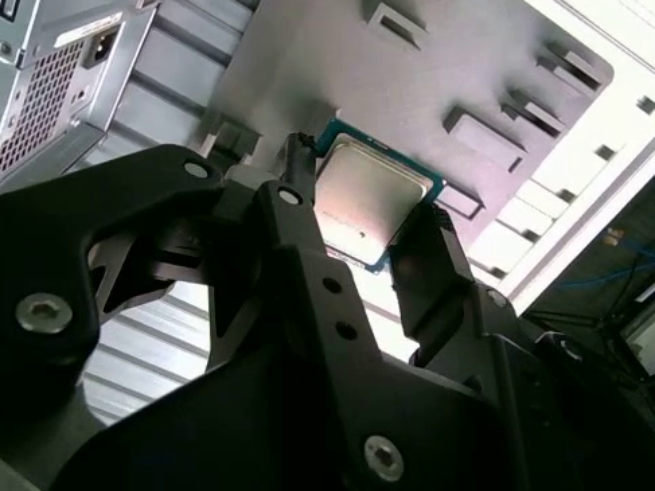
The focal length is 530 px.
Prompt: How far does the camera sit from the surface at (80, 331) (inches)? Return JSON.
Response: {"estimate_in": 2.7}

Prompt: Of the two, the surface at (521, 252) and the cpu near (366, 197), which one is farther back? Return JSON.
Response: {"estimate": "surface at (521, 252)"}

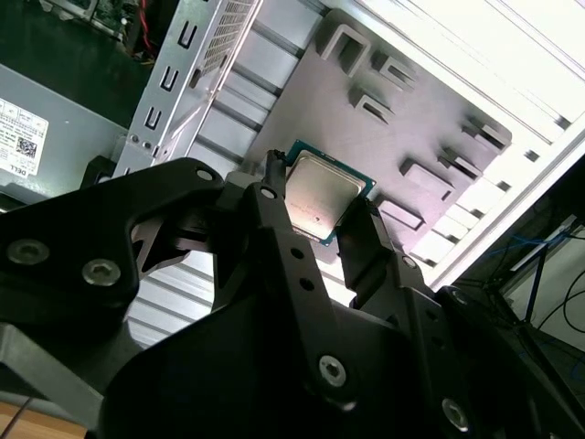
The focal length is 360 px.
Prompt: How far does the camera sit from the surface at (325, 171) (inches)? Return JSON.
Response: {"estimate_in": 5.9}

Prompt: Of the two, the cpu near (319, 193) and the surface at (566, 337), which one is farther back? Return JSON.
Response: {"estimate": "surface at (566, 337)"}

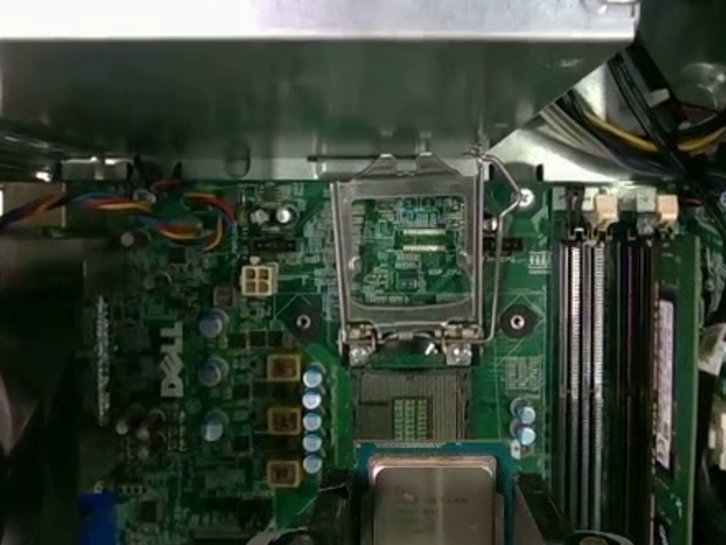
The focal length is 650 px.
Prompt: How far does the camera sit from the socket near (409, 412) (inches)? Return JSON.
Response: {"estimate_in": 9.1}

Prompt: Of the two, the cpu near (433, 524) and the green motherboard near (134, 331), which one is farther back? Return JSON.
Response: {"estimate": "green motherboard"}

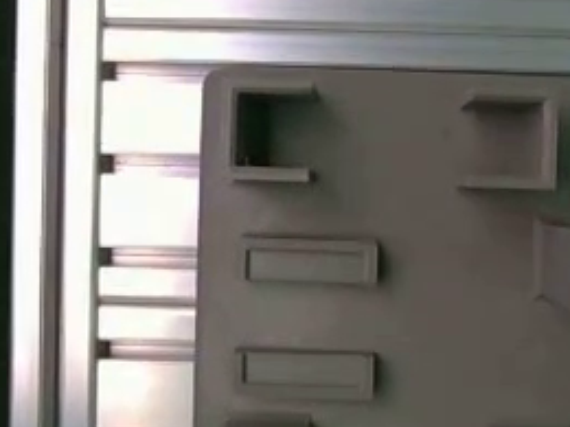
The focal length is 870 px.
Prompt: How far does the camera sit from the grey fixture plate near (468, 312) (inches)? Return JSON.
Response: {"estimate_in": 14.3}

